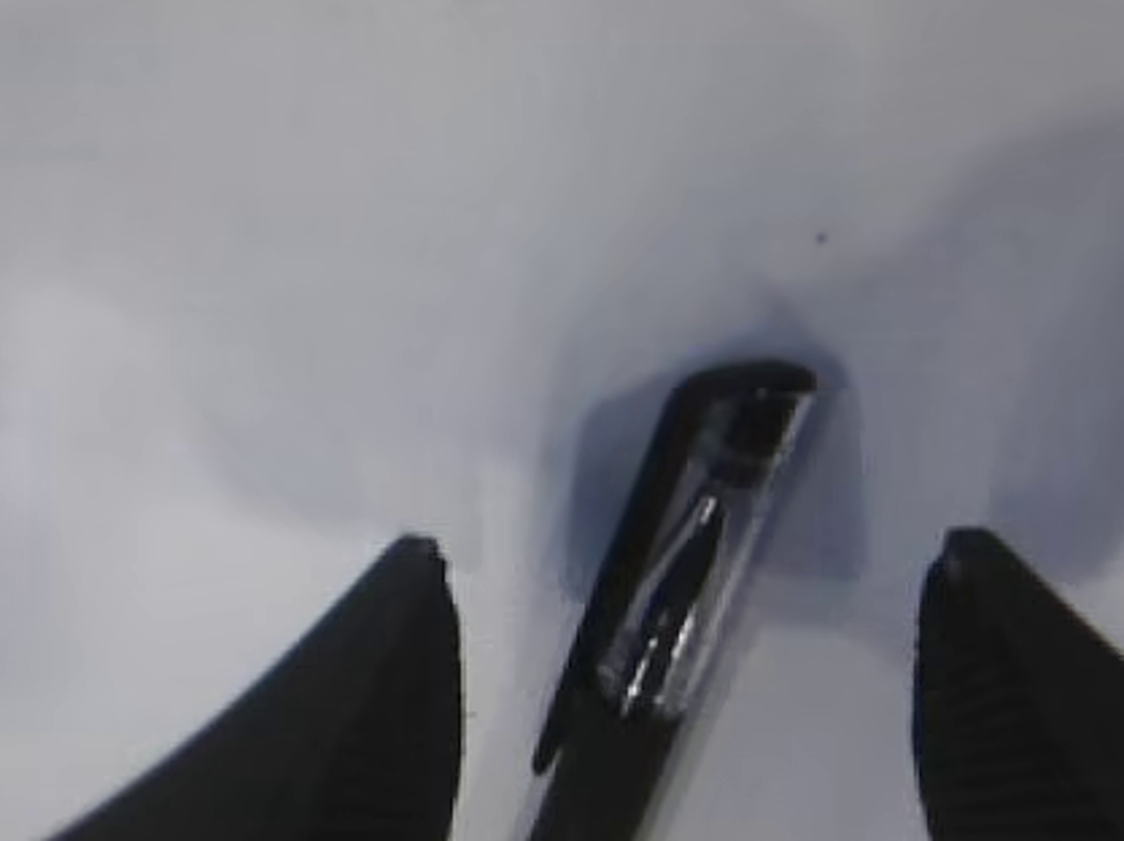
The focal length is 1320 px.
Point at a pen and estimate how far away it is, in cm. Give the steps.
Position in the image: (726, 432)
Edge pixels: (573, 649), (694, 695)
Apparent size = √((694 - 573)² + (695 - 649)²) = 129 px
Physical size ≈ 1.3 cm
Depth = focal length · physical size / apparent size = 1320 · 1.3 / 129 = 13.3 cm
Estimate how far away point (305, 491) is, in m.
0.137
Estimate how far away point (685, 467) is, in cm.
12.6
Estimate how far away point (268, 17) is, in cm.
12.6
